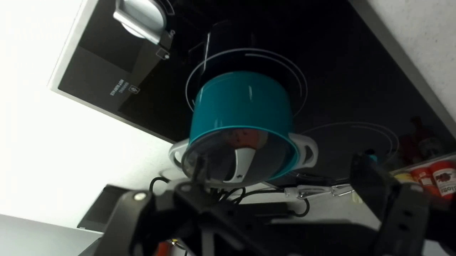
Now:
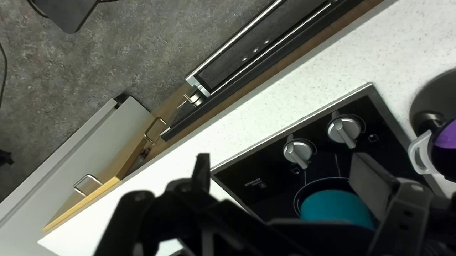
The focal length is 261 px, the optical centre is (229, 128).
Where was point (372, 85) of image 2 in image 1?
out of view
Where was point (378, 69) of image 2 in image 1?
out of view
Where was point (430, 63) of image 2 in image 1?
out of view
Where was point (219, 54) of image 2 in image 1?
out of view
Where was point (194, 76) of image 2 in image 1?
out of view
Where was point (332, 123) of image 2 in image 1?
out of view
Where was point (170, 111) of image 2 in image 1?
hidden
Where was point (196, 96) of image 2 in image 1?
out of view
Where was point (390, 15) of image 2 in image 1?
out of view
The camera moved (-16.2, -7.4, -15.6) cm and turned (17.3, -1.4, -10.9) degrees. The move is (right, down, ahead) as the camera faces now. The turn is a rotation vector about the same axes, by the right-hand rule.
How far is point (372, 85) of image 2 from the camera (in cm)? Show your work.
Same point in image 1: out of view, so can't triangulate
Estimated depth ≈ 32.7 cm
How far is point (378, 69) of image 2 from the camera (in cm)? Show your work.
Same point in image 1: out of view, so can't triangulate
Estimated depth ≈ 31.9 cm
